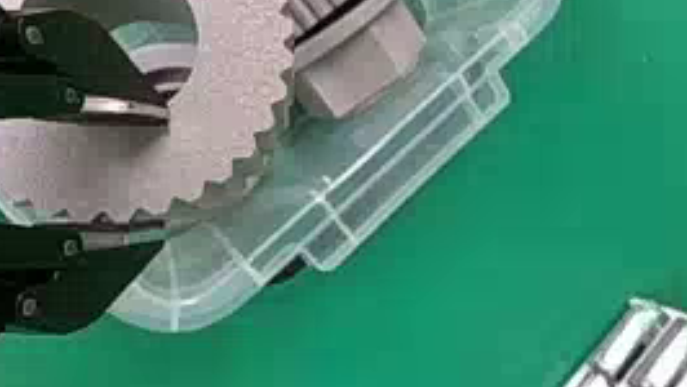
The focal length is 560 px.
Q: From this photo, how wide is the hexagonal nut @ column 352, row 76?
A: 34 millimeters.
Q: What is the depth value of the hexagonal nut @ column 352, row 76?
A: 307 millimeters.
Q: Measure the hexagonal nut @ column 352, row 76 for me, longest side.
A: 80 millimeters.
